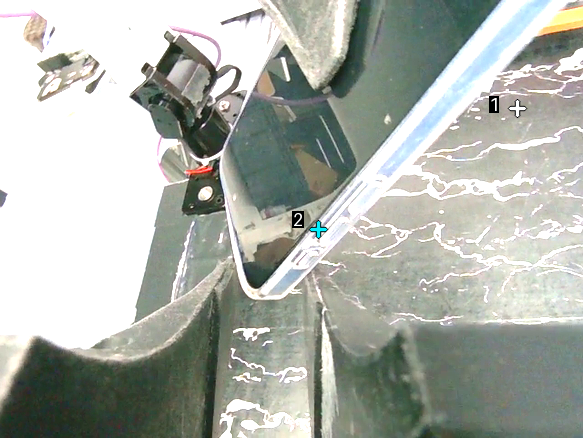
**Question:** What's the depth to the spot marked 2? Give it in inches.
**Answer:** 4.2

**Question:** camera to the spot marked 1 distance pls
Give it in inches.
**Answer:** 15.0

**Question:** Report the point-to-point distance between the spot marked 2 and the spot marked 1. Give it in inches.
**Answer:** 14.3

